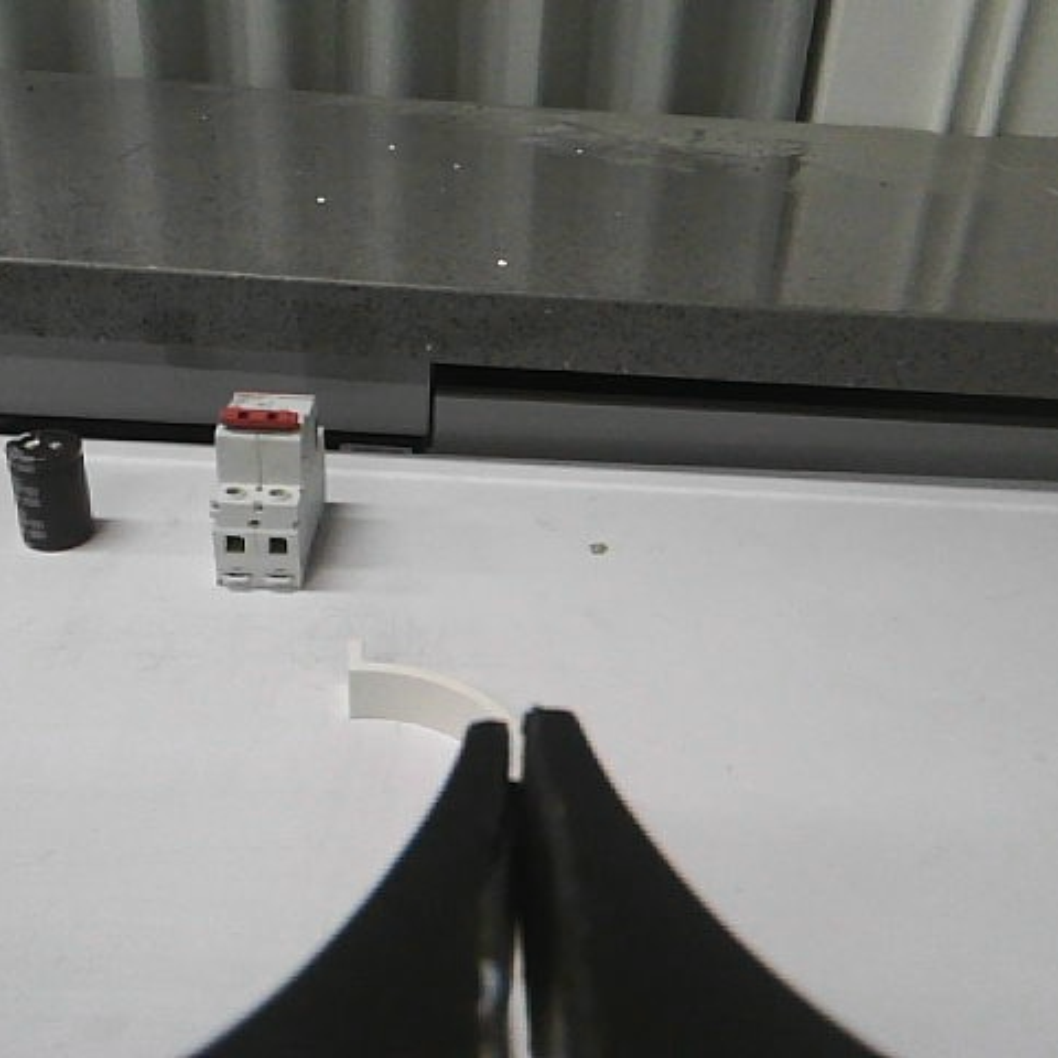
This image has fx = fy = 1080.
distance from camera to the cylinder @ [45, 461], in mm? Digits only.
462
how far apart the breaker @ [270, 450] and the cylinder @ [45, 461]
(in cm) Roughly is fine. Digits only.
10
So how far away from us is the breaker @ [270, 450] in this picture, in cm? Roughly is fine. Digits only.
45
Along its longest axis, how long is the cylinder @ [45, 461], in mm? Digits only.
53
